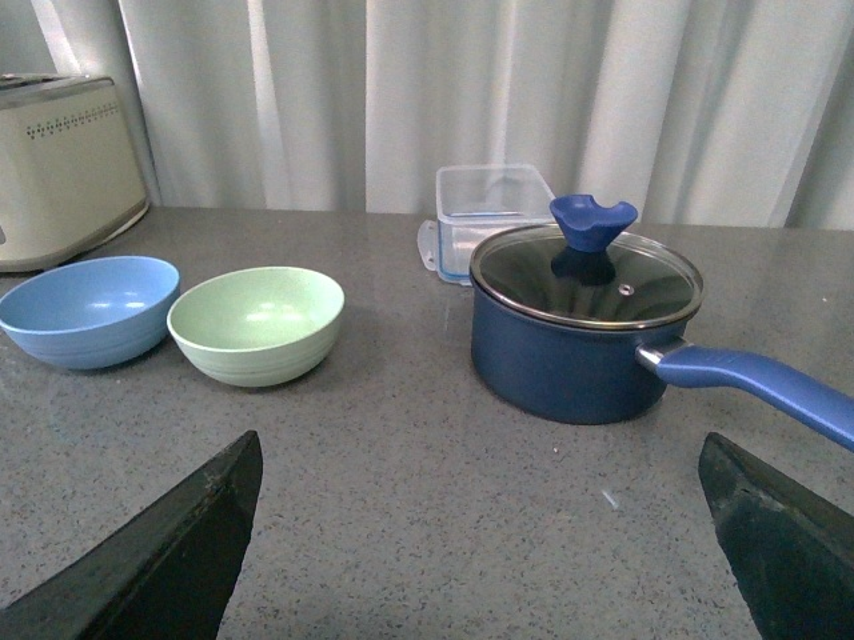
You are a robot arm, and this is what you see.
What's the range from the camera to the green bowl seen at [254, 327]? Answer in a sentence. The green bowl seen at [254, 327] sits about 47.2 centimeters away.
Q: lateral offset of the green bowl seen at [254, 327] from the end effector's fingertips. Tell me briefly. 16.3 centimeters to the left or so.
